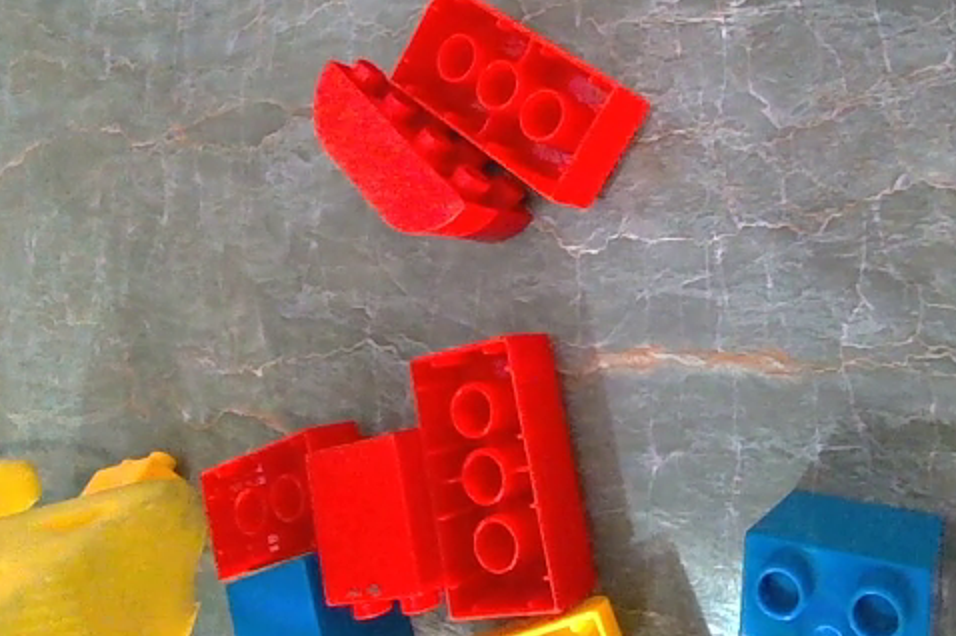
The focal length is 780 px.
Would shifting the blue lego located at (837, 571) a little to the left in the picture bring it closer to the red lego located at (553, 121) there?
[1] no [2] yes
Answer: 2
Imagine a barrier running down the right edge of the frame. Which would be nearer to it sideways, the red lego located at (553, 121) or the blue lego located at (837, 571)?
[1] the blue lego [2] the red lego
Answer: 1
